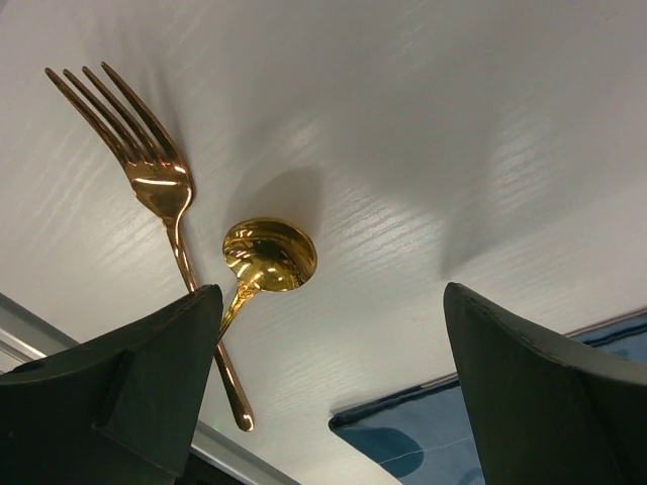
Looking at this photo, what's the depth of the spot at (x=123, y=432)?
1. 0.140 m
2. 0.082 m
2. 0.082 m
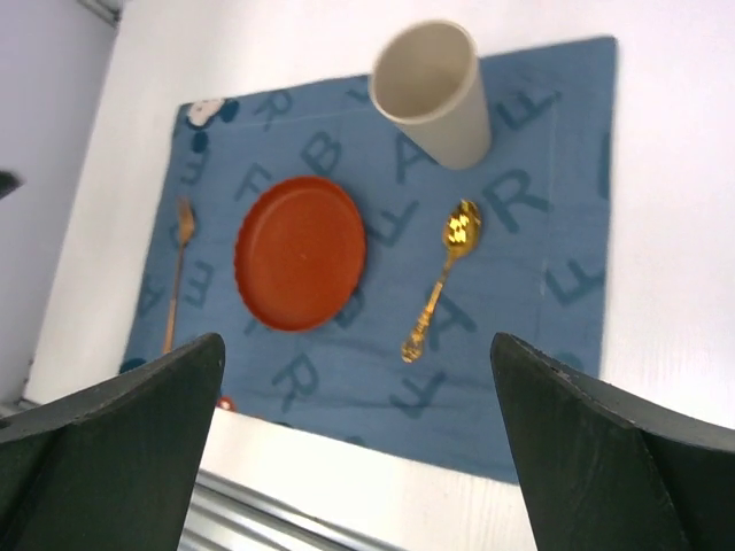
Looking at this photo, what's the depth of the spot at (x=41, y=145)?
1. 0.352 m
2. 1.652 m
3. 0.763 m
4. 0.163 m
3. 0.763 m
